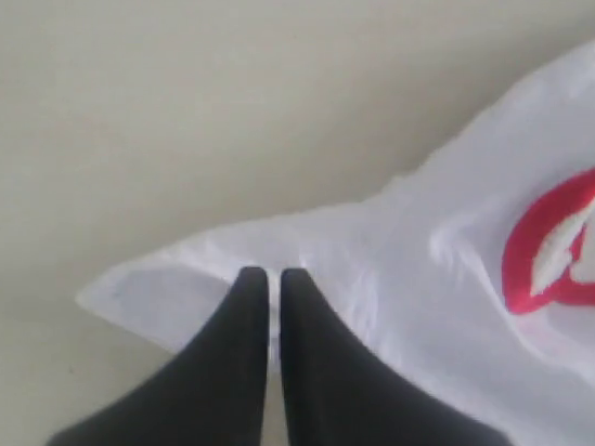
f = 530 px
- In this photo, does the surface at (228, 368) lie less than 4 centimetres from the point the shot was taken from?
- no
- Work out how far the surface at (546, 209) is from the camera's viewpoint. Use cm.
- 20.0 centimetres
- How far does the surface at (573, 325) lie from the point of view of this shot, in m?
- 0.231 metres
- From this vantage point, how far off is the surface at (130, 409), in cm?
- 6.5 centimetres
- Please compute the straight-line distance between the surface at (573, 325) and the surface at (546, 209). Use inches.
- 2.4 inches
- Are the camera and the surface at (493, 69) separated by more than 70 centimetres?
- no
